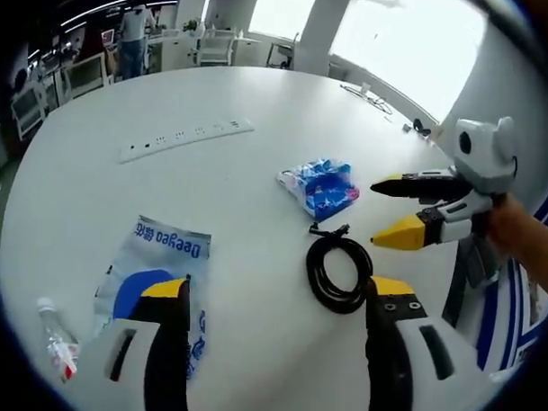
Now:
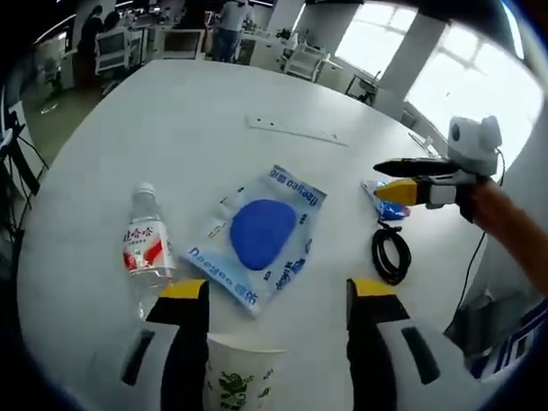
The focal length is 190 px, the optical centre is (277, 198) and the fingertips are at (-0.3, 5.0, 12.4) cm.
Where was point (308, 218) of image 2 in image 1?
[193, 280]
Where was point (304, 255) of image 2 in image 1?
[201, 334]
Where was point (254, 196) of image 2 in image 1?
[125, 272]
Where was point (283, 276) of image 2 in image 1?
[187, 366]
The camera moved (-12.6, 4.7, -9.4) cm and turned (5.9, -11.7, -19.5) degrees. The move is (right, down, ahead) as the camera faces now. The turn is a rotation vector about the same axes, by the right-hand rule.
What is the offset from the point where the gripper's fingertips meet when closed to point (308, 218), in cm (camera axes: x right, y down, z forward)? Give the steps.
Match in image 1: (193, 280)
Lens distortion: too large to triangulate
Estimated depth: about 28.2 cm
Right of the camera = (x - centre x) * depth / focal length = (308 - 277) * 28.2 / 190 = 4.6 cm
Down from the camera = (y - centre y) * depth / focal length = (218 - 198) * 28.2 / 190 = 3.0 cm
From the fingertips = (right, down, depth) - fingertips = (4.6, 3.0, 28.2) - (-0.3, 5.0, 12.4) = (4.9, -2.0, 15.8) cm
Is that point where the fingertips would close? no
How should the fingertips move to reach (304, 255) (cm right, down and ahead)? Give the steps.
Match in image 1: (201, 334)
Lens distortion: too large to triangulate
Estimated depth: about 24.2 cm
Right of the camera: about 3.6 cm
Down from the camera: about 7.6 cm
From the fingertips = (right, down, depth) - fingertips = (3.6, 7.6, 24.2) - (-0.3, 5.0, 12.4) = (3.9, 2.6, 11.8) cm
Is that point where the fingertips would close? no
